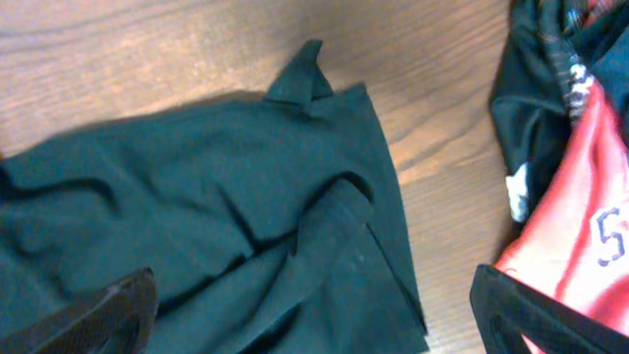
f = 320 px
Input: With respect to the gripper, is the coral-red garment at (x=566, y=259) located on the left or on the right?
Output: right
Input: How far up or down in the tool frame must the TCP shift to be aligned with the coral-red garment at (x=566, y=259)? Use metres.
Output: down 0.090 metres
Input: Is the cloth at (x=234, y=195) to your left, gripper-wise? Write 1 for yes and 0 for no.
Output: 1
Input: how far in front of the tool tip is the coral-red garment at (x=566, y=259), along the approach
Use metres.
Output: about 0.127 metres
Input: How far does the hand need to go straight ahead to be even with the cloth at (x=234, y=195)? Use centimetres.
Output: about 16.0 centimetres
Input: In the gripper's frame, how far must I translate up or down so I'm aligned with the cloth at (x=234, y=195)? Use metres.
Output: down 0.053 metres
